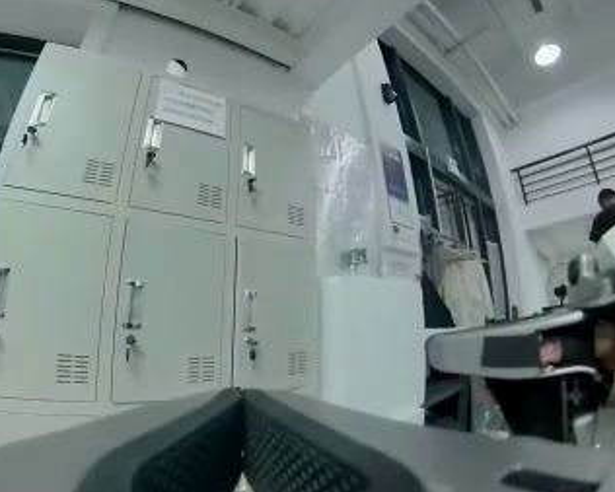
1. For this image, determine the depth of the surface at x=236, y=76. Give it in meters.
1.550 m
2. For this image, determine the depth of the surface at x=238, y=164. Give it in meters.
0.849 m
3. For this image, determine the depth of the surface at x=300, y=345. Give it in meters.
0.852 m
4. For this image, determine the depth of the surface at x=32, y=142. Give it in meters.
0.482 m
